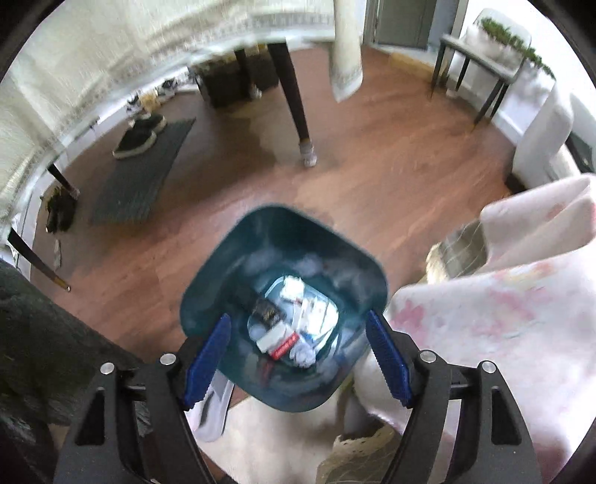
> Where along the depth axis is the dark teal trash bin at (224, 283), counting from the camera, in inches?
13.7
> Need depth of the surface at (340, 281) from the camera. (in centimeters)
42.1
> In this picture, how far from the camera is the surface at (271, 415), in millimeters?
429
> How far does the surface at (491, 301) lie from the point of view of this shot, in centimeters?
9.6
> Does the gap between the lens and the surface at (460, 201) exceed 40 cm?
Yes.
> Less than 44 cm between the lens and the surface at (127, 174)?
No.
